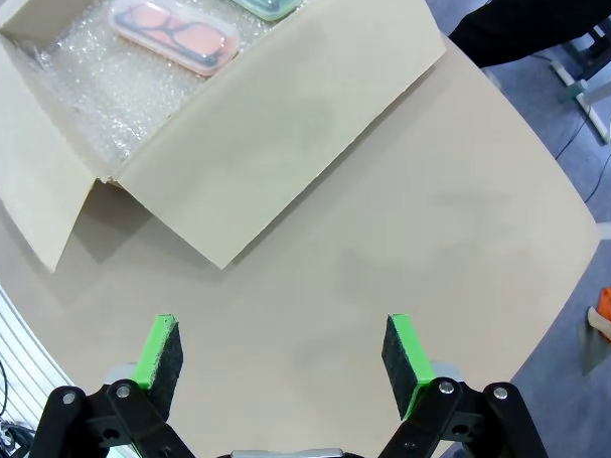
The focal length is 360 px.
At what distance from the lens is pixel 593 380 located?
129.2 centimetres

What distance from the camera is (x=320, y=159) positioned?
32.8 cm

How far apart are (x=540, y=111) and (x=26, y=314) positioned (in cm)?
184.0

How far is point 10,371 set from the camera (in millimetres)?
448

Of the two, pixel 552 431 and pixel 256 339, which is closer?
pixel 256 339

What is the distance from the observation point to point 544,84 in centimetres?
136.7

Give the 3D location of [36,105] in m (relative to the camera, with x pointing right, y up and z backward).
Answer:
(-0.227, 0.105, -0.236)

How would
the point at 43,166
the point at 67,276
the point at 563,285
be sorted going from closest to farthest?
1. the point at 43,166
2. the point at 67,276
3. the point at 563,285

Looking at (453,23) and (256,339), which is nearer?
(256,339)

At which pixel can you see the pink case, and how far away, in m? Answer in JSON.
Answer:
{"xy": [174, 29], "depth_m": 0.350}

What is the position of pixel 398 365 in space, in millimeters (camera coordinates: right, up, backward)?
(32, -47, -118)

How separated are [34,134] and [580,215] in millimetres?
619

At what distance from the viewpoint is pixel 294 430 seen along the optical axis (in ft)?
1.136

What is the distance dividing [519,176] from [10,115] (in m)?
0.551

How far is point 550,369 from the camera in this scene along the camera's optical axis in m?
1.269

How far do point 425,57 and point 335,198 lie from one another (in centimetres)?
18.1

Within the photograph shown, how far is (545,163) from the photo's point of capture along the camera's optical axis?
387 millimetres

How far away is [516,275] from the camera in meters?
0.375
